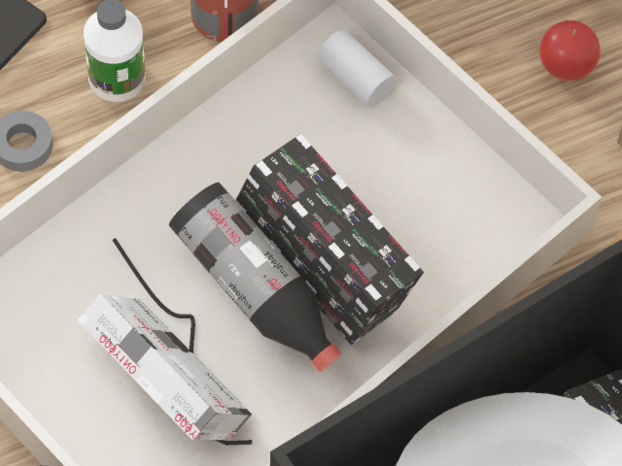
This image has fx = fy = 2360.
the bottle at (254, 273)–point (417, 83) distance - 36 cm
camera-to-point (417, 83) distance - 257 cm
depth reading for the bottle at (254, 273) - 233 cm
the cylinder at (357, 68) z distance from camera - 253 cm
